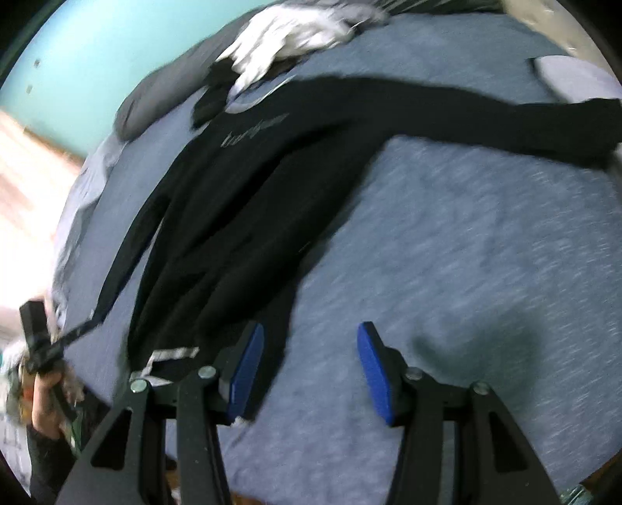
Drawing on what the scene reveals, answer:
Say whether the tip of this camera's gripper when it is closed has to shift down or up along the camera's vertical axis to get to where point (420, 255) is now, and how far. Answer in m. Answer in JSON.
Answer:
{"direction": "up", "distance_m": 0.048}

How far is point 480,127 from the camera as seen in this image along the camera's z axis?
7.34 inches

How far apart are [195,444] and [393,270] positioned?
197 mm

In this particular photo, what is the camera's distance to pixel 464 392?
0.064 meters

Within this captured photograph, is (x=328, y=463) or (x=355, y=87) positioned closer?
(x=328, y=463)

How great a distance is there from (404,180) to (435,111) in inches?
4.57

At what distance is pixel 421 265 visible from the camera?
19.3 cm

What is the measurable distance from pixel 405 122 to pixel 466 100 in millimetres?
103

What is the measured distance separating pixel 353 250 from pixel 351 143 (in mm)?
132

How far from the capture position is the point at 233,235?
29.1cm

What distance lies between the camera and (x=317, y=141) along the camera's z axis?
266 millimetres

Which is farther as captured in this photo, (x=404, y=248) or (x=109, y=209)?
(x=109, y=209)

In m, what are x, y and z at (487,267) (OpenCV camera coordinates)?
(0.150, -0.001, 0.163)

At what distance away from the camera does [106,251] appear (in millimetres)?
508

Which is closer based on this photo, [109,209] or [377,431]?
[377,431]

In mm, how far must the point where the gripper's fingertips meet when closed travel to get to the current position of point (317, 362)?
90

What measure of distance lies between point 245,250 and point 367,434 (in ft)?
0.756

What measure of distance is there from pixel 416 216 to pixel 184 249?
1.028ft

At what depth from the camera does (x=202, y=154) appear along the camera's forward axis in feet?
1.254

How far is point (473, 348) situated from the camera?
14.9cm

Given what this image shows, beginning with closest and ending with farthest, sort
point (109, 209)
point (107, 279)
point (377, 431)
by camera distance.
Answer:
point (377, 431), point (107, 279), point (109, 209)

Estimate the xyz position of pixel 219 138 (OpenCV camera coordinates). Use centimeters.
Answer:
(-17.4, -24.7, 38.3)

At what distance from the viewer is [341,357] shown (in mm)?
197

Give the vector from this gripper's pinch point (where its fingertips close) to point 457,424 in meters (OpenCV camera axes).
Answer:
(0.051, 0.018, -0.071)

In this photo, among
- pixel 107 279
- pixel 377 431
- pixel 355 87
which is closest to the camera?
pixel 377 431

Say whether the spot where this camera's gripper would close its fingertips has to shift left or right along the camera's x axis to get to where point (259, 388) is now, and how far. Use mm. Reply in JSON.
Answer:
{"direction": "left", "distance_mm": 52}

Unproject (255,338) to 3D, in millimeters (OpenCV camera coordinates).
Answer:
(-25, 32, 104)
